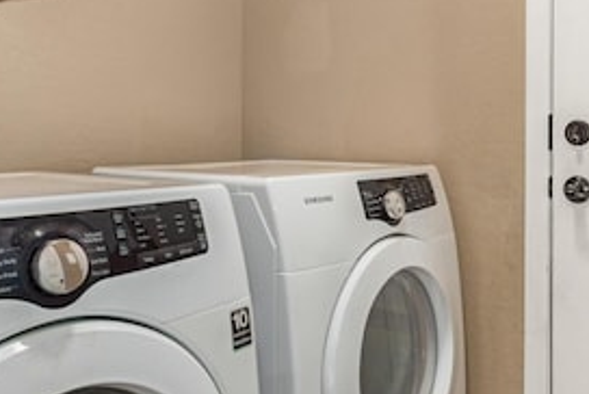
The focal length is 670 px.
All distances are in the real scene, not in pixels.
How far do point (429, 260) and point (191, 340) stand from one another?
0.77 m

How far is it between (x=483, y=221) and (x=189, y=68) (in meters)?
0.99

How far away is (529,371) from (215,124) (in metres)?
1.17

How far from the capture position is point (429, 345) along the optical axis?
1.65 m

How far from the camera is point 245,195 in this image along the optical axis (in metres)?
1.23

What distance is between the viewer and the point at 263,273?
1199mm

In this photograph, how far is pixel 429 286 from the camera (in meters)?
1.61

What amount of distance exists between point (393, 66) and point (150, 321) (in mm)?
1201

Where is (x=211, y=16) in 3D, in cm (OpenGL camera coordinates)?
(-27, 59, -212)

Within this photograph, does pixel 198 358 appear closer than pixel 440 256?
Yes

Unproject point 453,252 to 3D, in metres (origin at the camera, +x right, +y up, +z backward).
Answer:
(0.40, -0.13, -1.68)

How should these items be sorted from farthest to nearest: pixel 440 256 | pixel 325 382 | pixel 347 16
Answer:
pixel 347 16, pixel 440 256, pixel 325 382

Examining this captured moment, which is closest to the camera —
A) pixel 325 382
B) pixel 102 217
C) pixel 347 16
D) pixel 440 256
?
pixel 102 217

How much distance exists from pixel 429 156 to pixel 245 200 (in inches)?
29.9

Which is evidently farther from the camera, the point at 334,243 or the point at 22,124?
the point at 22,124

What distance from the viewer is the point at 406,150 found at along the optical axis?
6.12ft

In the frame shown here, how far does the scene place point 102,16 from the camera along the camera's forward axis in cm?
181

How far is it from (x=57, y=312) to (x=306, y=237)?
53cm

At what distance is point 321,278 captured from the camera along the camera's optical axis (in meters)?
1.25

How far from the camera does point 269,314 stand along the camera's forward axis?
120 cm

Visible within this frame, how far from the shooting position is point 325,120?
2023 millimetres

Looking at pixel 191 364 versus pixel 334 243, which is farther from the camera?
pixel 334 243

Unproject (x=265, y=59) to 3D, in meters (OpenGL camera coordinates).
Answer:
(-0.09, 0.45, -2.16)
